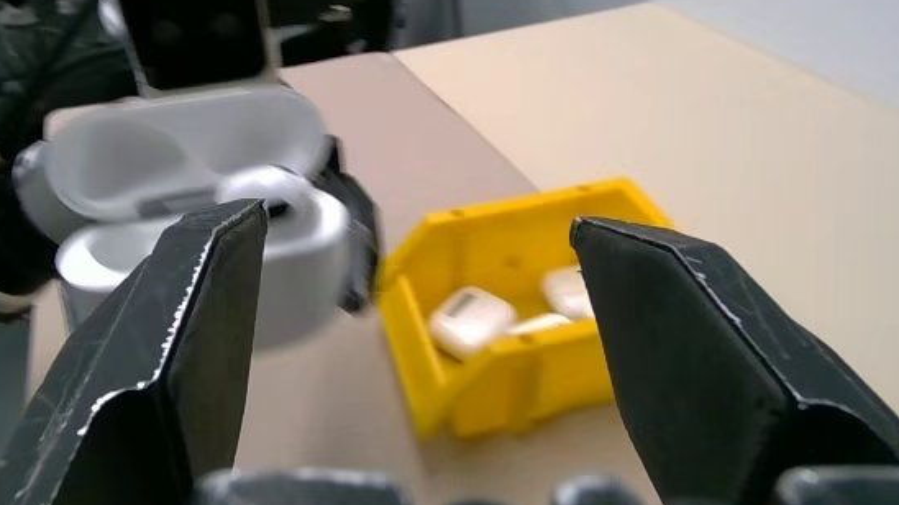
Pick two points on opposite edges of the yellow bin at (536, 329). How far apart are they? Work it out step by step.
Actual size ≈ 12.3 cm
Endpoints: (512, 200), (553, 413)
Size in pixels = √((553 - 512)² + (413 - 200)²) = 217 px
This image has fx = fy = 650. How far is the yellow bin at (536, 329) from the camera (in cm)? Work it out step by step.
Distance = focal length × actual size / size in pixels = 650 × 12.3 / 217 = 36.8 cm
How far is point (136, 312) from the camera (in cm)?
6.5
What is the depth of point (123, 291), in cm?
6.8
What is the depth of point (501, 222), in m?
0.393
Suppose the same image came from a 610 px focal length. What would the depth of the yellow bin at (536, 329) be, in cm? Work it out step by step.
Distance = focal length × actual size / size in pixels = 610 × 12.3 / 217 = 34.6 cm
